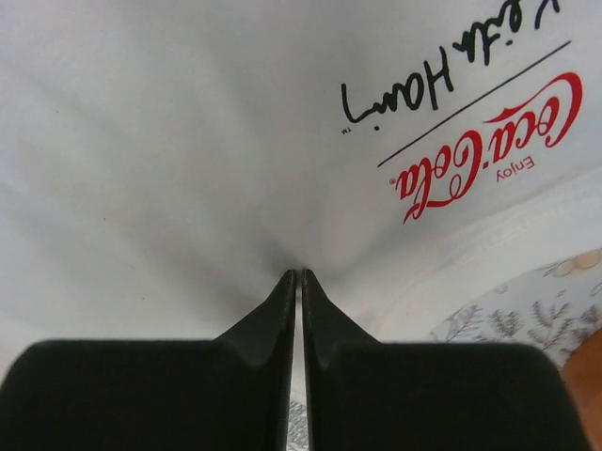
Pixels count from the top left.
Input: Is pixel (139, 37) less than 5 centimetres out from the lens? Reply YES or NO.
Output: NO
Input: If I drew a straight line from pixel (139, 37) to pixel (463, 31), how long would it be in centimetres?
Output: ~9.5 centimetres
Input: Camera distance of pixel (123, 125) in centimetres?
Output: ~11.7 centimetres
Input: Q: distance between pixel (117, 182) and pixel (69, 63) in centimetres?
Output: ~3.9 centimetres
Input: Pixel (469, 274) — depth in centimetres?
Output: ~16.5 centimetres
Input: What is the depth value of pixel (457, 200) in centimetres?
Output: ~14.8 centimetres
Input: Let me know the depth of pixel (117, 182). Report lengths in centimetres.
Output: ~12.7 centimetres
